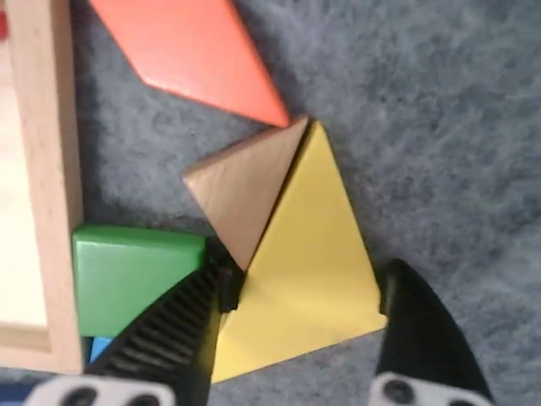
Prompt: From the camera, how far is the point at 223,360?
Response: Approx. 0.132 m.

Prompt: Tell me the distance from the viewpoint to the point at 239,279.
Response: Approx. 0.113 m.

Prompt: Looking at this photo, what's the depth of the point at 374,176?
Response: Approx. 0.101 m.

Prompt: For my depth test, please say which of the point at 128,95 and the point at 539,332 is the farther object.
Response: The point at 539,332.

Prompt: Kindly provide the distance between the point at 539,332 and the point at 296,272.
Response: Approx. 0.082 m.

